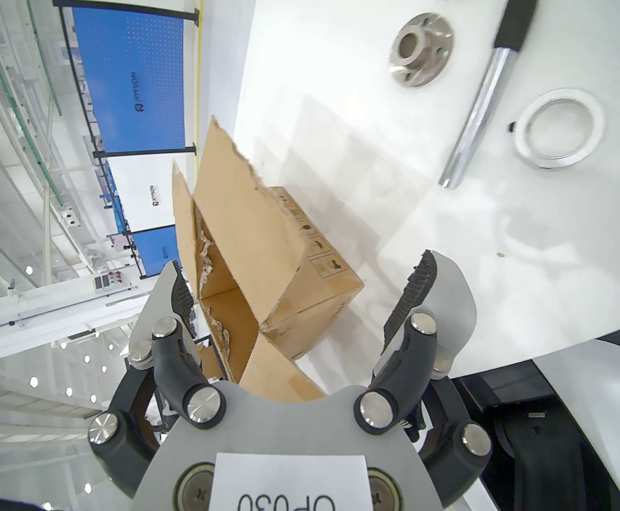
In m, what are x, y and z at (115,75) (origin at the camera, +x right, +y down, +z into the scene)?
(-1.750, -1.634, 2.080)

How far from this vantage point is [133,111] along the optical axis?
2398 millimetres

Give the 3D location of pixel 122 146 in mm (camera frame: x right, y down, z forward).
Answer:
(-2036, -1152, 2608)

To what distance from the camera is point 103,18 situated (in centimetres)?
170.8

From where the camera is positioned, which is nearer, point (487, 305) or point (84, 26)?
point (487, 305)

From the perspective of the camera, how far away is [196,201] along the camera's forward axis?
33.3 centimetres

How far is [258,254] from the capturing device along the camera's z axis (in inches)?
8.86

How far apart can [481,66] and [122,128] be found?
332.2 centimetres

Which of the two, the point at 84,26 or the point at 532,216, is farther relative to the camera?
the point at 84,26

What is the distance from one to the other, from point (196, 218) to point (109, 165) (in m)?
3.205

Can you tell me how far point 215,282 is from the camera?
531mm

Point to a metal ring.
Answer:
(559, 128)

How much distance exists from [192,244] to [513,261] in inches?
17.91

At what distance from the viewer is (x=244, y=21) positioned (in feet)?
4.710

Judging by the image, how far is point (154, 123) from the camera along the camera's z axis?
8.534 feet

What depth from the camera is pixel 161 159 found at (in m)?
2.953

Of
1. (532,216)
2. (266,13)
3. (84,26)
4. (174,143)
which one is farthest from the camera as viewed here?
(174,143)

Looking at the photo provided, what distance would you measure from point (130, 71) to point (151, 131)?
65.1 centimetres
